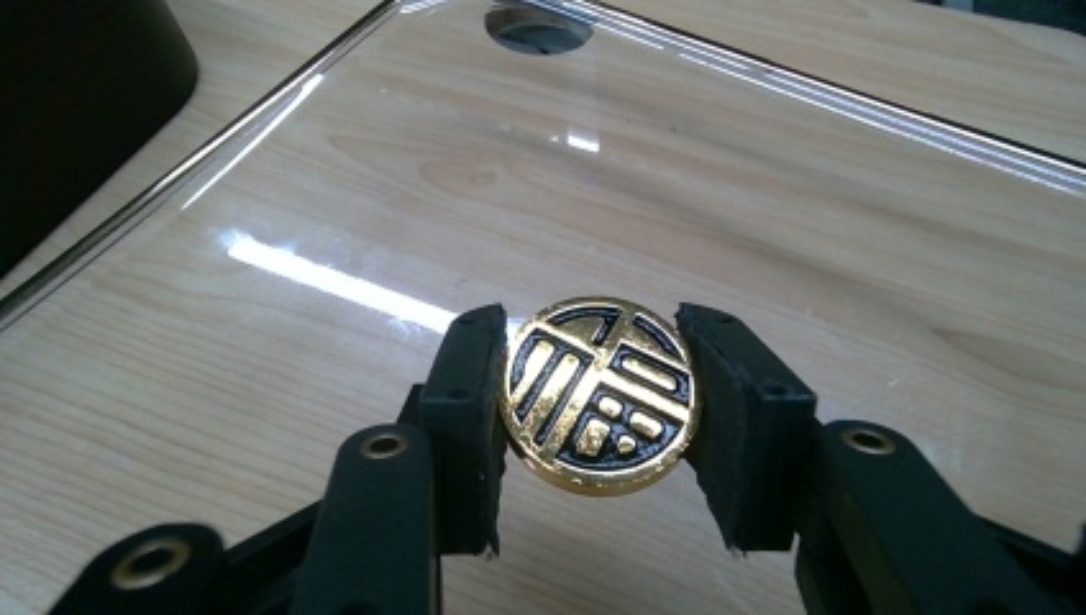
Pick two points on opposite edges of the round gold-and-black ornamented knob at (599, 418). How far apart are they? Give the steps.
Physical size ≈ 3.2 cm
Endpoints: (599, 298), (599, 493)
Apparent size = 493 - 298 = 195 px
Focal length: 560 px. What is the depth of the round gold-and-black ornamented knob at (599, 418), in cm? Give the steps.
Depth = focal length * physical size / apparent size = 560 * 3.2 / 195 = 9.2 cm
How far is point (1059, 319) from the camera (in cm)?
17.7
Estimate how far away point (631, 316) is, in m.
0.094
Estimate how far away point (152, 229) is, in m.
0.188
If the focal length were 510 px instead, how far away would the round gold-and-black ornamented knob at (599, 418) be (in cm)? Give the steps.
Depth = focal length * physical size / apparent size = 510 * 3.2 / 195 = 8.4 cm
